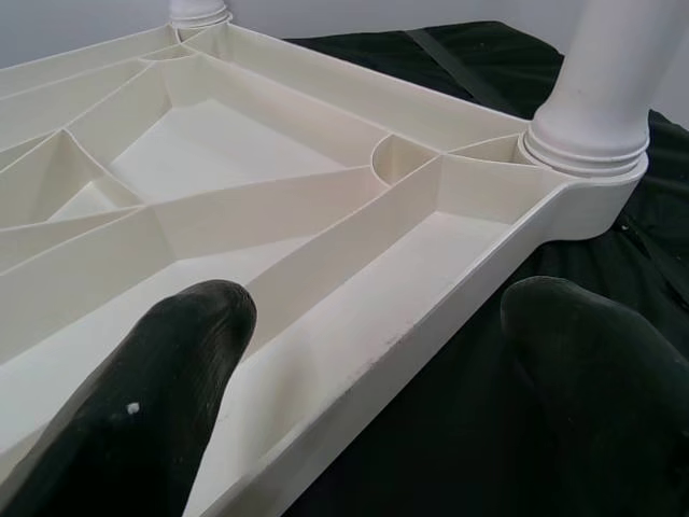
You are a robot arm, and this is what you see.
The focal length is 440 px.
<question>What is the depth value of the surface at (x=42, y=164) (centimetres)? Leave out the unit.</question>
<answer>22.8</answer>
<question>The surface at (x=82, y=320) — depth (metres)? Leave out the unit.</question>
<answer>0.181</answer>
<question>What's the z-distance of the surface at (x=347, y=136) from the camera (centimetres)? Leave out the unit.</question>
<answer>25.3</answer>
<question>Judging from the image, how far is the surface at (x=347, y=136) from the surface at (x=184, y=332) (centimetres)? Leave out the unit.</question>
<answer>20.2</answer>
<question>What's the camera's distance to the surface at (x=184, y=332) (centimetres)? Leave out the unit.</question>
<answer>7.0</answer>
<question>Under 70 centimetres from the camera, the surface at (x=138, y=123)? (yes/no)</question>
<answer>Yes.</answer>
